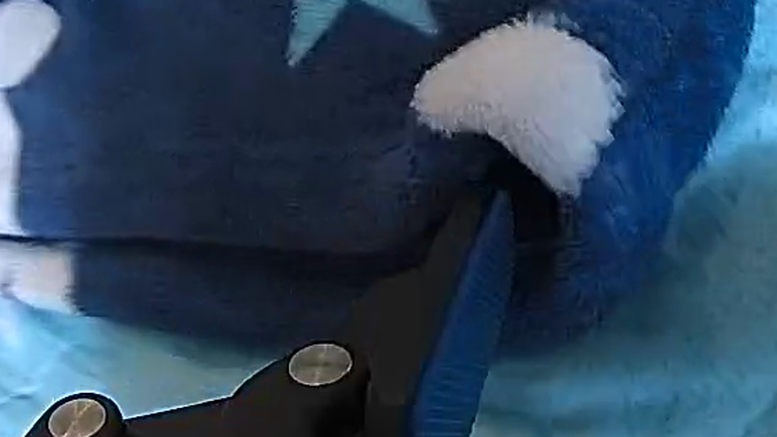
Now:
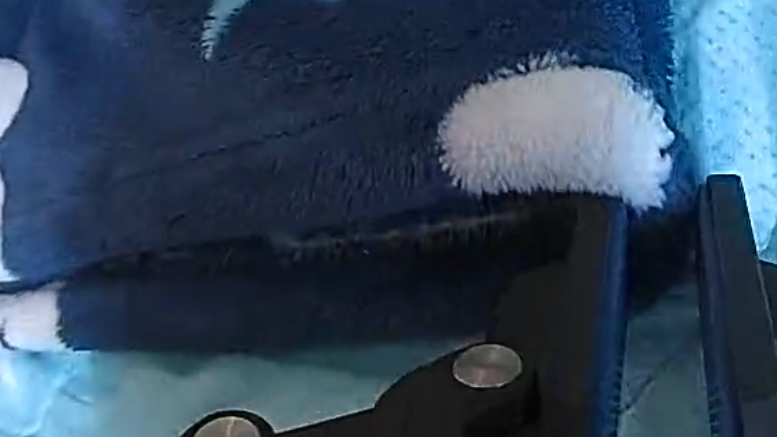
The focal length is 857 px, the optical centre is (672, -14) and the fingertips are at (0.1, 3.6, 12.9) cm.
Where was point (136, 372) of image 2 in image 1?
[153, 354]
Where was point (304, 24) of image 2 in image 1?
[386, 30]
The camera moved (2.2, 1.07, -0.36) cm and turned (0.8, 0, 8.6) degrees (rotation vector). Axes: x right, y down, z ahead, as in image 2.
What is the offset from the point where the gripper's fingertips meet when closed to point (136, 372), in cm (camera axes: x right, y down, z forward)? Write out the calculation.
Match in image 1: (153, 354)
Lens distortion: too large to triangulate
Depth by eye: about 14.7 cm
Right of the camera: about -11.8 cm
Down from the camera: about 8.5 cm
Offset = (right, down, depth) - fingertips = (-11.8, 8.5, 14.7) - (0.1, 3.6, 12.9) = (-11.9, 4.9, 1.8) cm
Is that point where the fingertips would close? no
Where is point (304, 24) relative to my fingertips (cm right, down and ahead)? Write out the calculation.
Match in image 1: (386, 30)
Lens distortion: too large to triangulate
Depth by eye: about 15.2 cm
Right of the camera: about -7.0 cm
Down from the camera: about 0.7 cm
Offset = (right, down, depth) - fingertips = (-7.0, 0.7, 15.2) - (0.1, 3.6, 12.9) = (-7.1, -2.9, 2.3) cm
Is that point where the fingertips would close? no
